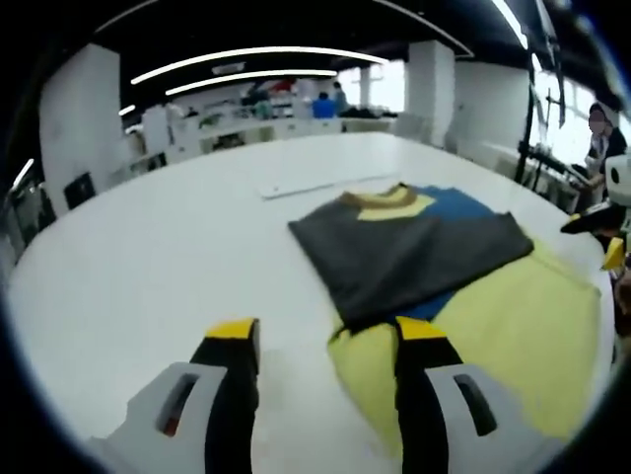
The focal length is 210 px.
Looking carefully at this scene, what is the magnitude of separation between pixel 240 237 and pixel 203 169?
44.5 centimetres

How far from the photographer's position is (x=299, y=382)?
0.347 feet

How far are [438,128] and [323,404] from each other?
439.9cm

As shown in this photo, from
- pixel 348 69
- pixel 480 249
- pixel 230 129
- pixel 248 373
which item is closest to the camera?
pixel 248 373

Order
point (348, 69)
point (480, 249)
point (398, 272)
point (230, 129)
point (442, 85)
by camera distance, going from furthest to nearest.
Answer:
point (348, 69), point (442, 85), point (230, 129), point (480, 249), point (398, 272)

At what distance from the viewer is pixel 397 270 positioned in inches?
7.05

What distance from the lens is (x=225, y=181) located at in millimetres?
421

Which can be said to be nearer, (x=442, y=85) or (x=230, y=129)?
(x=230, y=129)

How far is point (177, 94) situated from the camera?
3.86m

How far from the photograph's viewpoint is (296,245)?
0.23 meters

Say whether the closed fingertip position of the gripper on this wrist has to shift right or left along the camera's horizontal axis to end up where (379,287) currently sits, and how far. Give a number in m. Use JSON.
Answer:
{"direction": "right", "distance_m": 0.047}

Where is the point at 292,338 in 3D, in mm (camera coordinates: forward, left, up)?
(134, 22, -75)

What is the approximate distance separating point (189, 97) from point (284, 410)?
671.0cm

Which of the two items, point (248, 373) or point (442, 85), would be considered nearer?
point (248, 373)

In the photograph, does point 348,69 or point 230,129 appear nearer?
point 230,129

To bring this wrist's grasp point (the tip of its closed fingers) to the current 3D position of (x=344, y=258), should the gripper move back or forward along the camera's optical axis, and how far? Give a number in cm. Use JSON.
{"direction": "forward", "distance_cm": 7.3}

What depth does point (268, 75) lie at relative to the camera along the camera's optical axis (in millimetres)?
4649

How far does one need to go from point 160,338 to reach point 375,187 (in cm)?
37.6

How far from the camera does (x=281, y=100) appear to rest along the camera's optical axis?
4938mm

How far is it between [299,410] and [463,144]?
438.9 cm

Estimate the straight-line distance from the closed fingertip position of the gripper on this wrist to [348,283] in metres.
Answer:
0.05

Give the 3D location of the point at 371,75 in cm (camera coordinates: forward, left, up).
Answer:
(450.0, -131.2, 429.9)

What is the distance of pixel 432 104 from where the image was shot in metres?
3.14

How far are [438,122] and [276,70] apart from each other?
4.55 meters

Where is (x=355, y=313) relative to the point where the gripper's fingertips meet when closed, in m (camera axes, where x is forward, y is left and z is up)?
(0.018, -0.025, -0.008)

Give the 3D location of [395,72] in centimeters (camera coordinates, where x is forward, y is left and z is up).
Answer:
(380.6, -176.3, 388.1)

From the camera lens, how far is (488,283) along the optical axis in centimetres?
15.9
